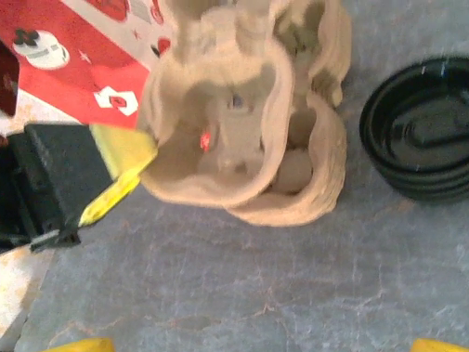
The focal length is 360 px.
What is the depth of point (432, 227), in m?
0.269
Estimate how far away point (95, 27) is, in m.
0.282
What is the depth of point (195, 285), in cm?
39.2
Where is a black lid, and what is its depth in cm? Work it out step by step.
Position in the image: (437, 127)
Endpoints: (437, 58), (437, 200)
Span in the image = 200 - 58 = 142 px
Actual span: about 9.3 cm
Depth = focal length * actual span / span in the image = 360 * 9.3 / 142 = 23.6 cm
